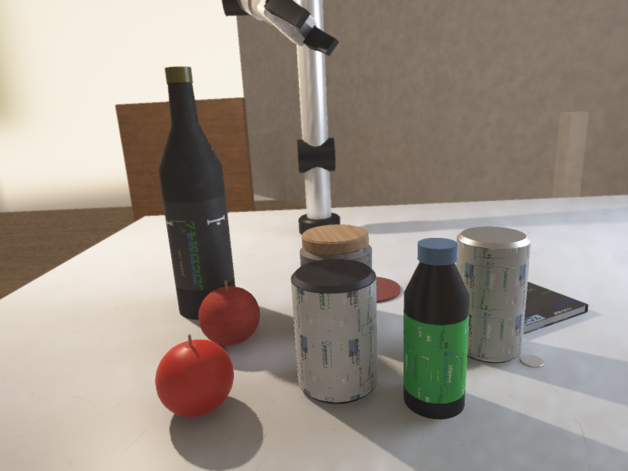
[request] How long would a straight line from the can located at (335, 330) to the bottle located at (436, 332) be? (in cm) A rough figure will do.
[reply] It's about 8 centimeters.
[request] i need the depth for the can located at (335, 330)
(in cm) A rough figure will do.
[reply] Close to 36 centimeters.
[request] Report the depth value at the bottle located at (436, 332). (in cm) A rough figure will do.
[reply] 34 centimeters, roughly.
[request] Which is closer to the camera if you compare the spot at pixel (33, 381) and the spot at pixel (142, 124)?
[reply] The closer one is the spot at pixel (33, 381).
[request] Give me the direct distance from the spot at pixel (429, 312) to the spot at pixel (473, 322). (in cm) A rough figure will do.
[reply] approx 11 centimeters
